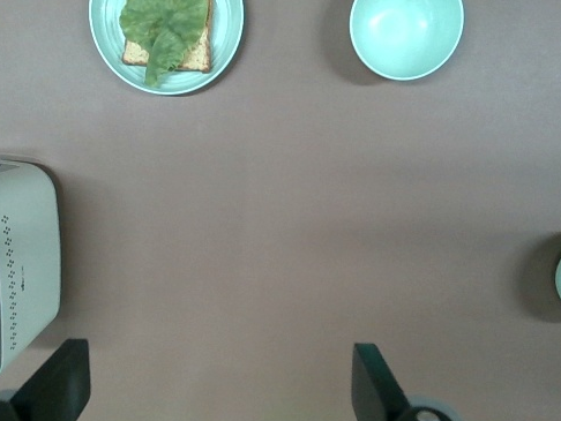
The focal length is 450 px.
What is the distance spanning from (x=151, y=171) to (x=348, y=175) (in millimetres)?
276

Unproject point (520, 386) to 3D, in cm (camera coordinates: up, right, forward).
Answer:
(-26.8, 36.3, 70.8)

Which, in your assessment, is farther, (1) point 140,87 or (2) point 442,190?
(2) point 442,190

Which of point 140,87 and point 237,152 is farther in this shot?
point 237,152

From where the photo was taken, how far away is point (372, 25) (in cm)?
57.4

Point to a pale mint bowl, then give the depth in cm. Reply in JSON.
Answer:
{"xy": [405, 20], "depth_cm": 57.6}

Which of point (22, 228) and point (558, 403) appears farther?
point (558, 403)

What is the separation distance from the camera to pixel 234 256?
2.143 feet

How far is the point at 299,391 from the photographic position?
70.4 centimetres

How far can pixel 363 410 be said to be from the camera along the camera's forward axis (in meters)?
0.138

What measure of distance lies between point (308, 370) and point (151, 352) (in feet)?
0.800

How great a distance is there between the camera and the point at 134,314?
2.199 feet

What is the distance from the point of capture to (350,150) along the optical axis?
2.045 feet

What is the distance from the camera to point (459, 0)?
53.3cm

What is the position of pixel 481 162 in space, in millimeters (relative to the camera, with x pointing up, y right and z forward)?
(67, 276, 632)

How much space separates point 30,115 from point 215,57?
0.274 m

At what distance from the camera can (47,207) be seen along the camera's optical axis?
583 millimetres

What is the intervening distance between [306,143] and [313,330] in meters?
0.280
